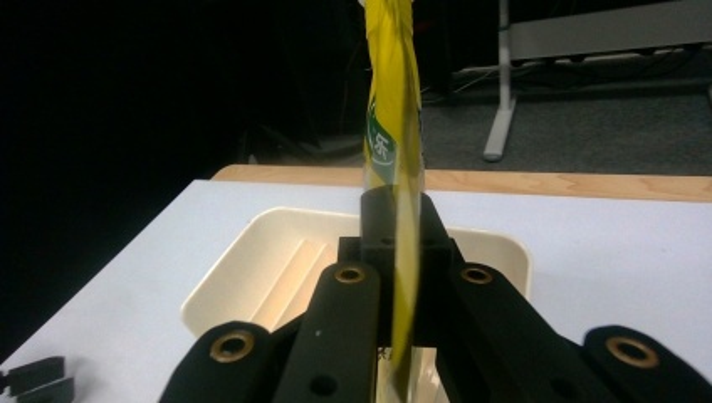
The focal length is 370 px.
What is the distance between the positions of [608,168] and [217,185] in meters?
1.216

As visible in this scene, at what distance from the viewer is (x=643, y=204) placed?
353mm

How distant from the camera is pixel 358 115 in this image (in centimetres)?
165.3

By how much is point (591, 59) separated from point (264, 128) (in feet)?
5.186

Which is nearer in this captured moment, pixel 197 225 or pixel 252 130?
pixel 197 225

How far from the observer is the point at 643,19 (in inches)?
48.01

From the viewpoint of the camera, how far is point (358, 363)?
52mm

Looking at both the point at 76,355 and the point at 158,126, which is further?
the point at 158,126

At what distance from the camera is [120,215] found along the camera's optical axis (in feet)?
3.179

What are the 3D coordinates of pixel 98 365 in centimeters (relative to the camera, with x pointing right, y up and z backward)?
(-26.6, -17.0, -37.4)

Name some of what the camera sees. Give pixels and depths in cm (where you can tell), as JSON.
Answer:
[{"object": "thin yellow pouch", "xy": [390, 101]}, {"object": "tray", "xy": [277, 259], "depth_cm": 34.5}]

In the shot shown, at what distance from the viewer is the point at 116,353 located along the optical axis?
380 mm

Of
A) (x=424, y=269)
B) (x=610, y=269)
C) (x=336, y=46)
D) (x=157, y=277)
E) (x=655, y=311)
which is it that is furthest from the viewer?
(x=336, y=46)

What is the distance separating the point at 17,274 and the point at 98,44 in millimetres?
582

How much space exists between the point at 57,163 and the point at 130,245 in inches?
19.77

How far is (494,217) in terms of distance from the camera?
390 millimetres

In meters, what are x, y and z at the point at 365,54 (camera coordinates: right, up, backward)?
(0.040, 0.596, -1.482)

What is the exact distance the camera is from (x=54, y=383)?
327 mm
